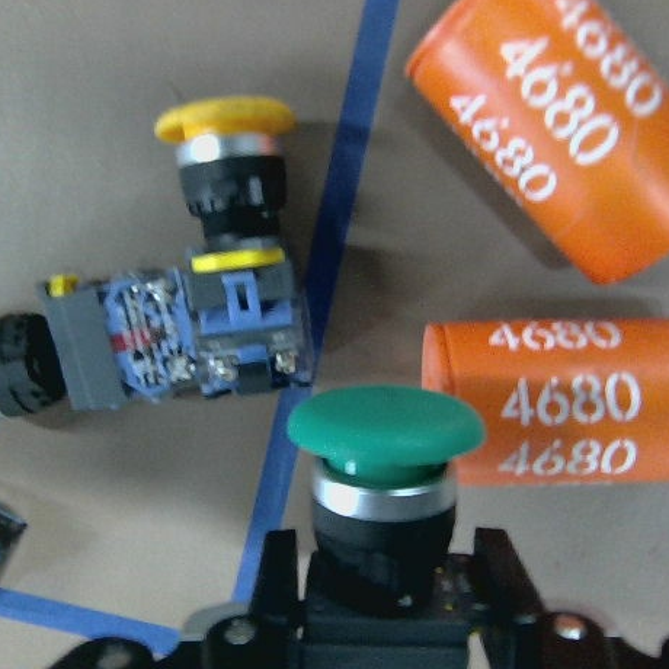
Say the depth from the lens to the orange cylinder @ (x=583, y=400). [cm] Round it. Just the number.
17
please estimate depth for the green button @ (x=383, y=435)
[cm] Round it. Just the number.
12
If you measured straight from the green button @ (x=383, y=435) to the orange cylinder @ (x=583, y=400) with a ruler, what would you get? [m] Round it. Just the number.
0.07
